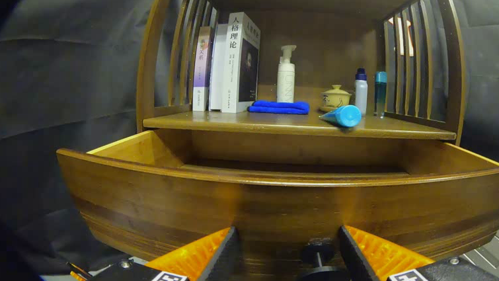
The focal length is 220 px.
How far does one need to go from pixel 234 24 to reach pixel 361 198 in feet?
1.579

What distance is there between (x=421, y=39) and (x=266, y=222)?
21.64 inches

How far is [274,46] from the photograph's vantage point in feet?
1.977

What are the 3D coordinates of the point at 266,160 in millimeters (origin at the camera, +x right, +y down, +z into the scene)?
(36, 49, 467)

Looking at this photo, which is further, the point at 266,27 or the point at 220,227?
the point at 266,27

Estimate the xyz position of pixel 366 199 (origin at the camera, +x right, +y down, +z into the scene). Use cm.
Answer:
(7.5, 4.5, 12.1)

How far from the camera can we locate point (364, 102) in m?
0.478

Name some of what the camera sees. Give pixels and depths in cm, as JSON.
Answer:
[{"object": "countertop", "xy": [227, 121], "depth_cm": 32.0}, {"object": "small yellow lidded cup", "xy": [335, 96], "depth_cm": 48.9}, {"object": "slatted hutch", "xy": [420, 56], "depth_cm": 35.0}, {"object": "folded blue cloth", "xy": [279, 108], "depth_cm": 48.1}, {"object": "white pump bottle", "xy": [286, 75], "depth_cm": 52.6}]

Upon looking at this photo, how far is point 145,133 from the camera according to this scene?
0.974 feet

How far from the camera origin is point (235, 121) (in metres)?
0.321

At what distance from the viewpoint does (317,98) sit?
0.616 m

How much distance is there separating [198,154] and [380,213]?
42.5 centimetres

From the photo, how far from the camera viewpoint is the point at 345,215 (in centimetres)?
12.6

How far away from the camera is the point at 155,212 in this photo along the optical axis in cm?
15.2

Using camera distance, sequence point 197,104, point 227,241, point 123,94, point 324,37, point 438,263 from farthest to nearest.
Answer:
point 123,94, point 324,37, point 197,104, point 227,241, point 438,263

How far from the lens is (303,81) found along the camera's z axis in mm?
612

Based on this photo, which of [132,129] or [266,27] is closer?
[266,27]

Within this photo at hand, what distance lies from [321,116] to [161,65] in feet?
2.759
